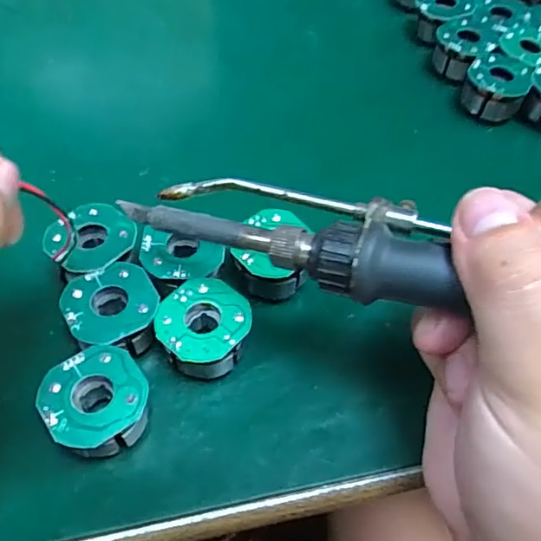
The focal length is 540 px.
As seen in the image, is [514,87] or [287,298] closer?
[287,298]

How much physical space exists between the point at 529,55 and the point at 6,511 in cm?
30.3

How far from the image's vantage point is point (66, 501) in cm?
16.8

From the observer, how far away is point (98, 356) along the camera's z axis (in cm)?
17.4

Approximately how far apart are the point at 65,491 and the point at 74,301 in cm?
6.0

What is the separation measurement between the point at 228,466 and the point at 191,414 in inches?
0.88

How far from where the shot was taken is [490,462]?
0.127 m

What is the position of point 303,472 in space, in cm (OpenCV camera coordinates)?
(1.1, 6.5, 17.4)

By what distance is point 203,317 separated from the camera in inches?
7.57

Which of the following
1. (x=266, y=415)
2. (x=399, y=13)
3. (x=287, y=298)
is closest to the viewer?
(x=266, y=415)

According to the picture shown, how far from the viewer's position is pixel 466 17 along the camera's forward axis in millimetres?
296

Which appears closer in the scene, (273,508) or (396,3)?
(273,508)

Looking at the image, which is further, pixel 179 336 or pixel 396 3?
pixel 396 3

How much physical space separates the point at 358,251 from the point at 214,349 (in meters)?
0.063

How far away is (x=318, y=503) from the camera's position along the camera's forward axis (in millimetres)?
173

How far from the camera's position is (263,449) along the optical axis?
0.179 m

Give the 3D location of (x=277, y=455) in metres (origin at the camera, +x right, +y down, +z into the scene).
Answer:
(0.002, 0.061, 0.177)

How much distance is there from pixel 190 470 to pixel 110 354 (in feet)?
0.150

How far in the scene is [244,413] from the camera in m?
0.187

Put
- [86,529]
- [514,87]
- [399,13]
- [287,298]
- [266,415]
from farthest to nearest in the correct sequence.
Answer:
[399,13] → [514,87] → [287,298] → [266,415] → [86,529]

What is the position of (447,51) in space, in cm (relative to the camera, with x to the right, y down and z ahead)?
(9.4, -11.6, 28.6)

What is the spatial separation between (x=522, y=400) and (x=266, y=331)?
4.08 inches

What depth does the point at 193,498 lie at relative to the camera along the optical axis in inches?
6.72
